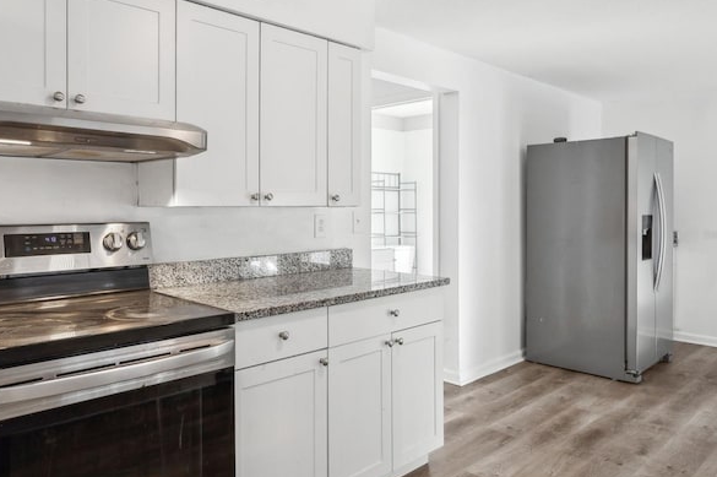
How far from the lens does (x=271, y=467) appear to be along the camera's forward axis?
196 cm

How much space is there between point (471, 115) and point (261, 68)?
2078mm

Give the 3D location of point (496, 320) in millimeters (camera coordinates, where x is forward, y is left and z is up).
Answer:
(4304, -1083, -642)

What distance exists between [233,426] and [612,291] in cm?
318

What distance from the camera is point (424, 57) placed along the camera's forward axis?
3616mm

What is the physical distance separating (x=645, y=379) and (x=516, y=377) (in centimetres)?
93

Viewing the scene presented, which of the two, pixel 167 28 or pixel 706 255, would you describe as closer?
pixel 167 28

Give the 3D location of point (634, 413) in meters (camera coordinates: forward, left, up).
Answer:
(3.37, -1.69, -1.07)

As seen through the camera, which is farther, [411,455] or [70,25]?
[411,455]

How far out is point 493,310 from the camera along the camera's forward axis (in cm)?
426

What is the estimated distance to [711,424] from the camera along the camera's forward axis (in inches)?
126

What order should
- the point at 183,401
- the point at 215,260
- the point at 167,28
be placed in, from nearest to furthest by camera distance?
the point at 183,401 → the point at 167,28 → the point at 215,260

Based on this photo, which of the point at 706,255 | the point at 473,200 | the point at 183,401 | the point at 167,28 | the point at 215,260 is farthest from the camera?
the point at 706,255

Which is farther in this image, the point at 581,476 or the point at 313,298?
the point at 581,476

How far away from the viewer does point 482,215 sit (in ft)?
13.5

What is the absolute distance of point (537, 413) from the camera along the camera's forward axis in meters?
3.37

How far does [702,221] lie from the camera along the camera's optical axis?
5091 mm

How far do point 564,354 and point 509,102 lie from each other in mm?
2038

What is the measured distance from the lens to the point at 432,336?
8.49ft

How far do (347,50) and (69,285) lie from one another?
5.32 ft

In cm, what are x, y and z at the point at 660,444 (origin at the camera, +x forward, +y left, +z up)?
(293, -160, -109)

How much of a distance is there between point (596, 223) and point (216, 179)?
3019 millimetres

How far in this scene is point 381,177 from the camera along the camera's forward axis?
23.7ft
